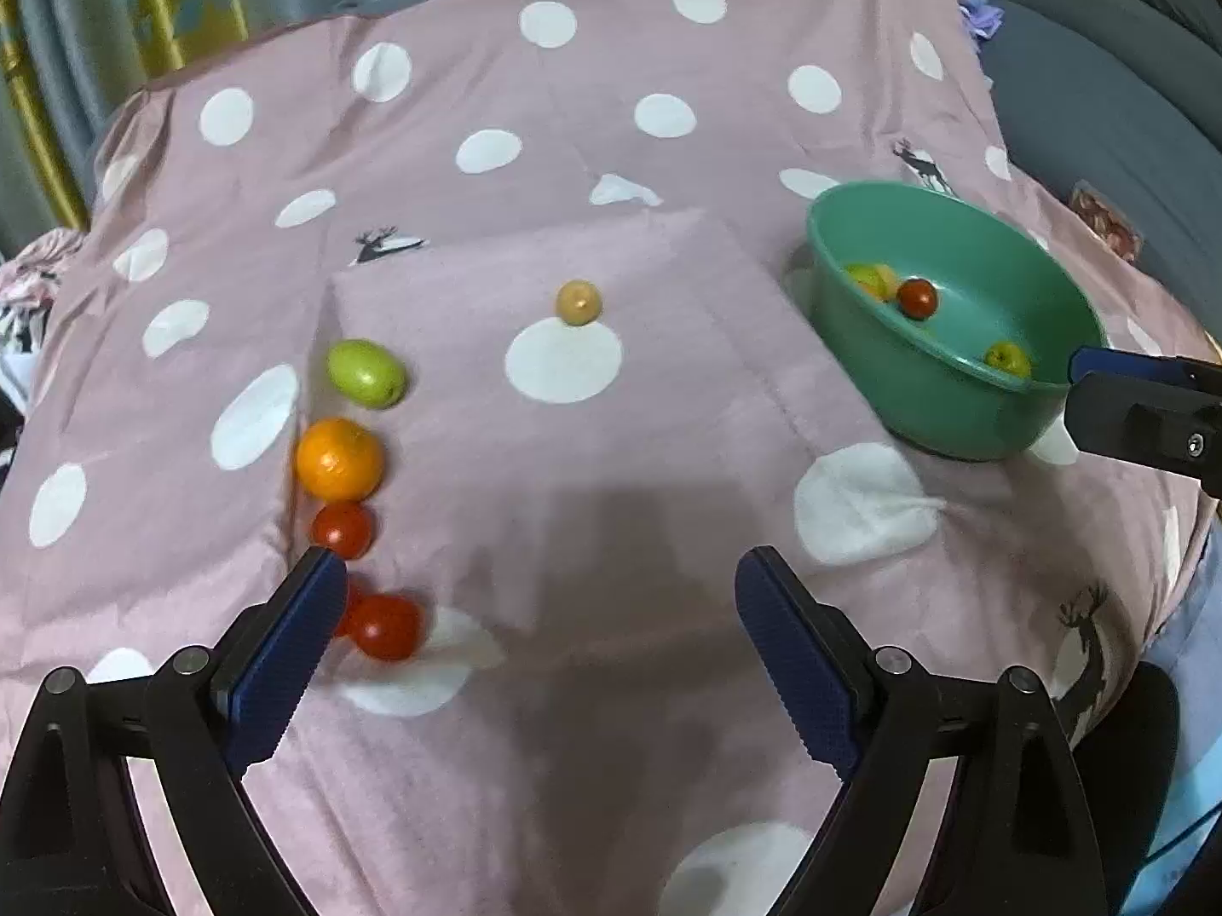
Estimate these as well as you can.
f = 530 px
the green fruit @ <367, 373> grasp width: 3.6 cm
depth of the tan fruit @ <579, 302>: 31.0 cm
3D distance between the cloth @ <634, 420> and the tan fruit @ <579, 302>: 8.5 cm
